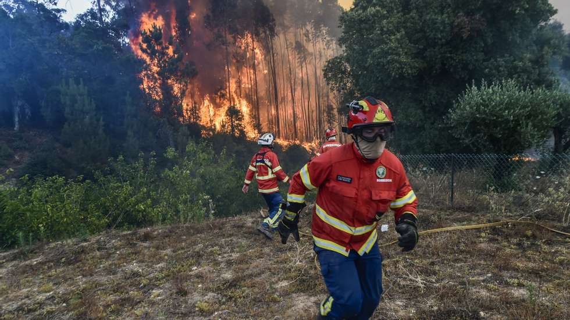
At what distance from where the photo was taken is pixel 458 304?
3654mm

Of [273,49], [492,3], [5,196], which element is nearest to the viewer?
[5,196]

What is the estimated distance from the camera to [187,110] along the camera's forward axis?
1516 inches

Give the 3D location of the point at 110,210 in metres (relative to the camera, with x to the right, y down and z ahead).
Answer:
(-5.22, 1.52, 9.35)

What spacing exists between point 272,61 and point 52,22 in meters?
28.5

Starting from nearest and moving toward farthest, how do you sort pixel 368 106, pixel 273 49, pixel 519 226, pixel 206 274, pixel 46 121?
pixel 368 106, pixel 206 274, pixel 519 226, pixel 46 121, pixel 273 49

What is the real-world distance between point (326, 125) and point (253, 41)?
1730 cm

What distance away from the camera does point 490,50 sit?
15.2 meters

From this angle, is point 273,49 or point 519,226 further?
point 273,49

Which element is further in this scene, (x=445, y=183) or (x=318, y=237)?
(x=445, y=183)

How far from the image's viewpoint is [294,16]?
50938 mm

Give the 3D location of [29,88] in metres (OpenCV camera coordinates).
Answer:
(-24.59, -6.91, 30.14)

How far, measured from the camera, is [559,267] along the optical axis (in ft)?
14.6

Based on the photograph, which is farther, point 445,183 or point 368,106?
point 445,183

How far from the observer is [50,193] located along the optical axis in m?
10.0

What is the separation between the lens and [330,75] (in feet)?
66.8

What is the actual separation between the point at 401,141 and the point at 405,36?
530 cm

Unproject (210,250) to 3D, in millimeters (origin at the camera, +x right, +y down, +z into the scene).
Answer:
(-1509, 1841, 6379)

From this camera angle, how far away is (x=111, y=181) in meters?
11.2

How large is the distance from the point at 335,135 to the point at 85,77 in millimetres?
31930

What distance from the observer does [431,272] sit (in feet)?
15.2

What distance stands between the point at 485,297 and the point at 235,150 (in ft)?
106

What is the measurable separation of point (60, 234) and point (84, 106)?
24.1 metres
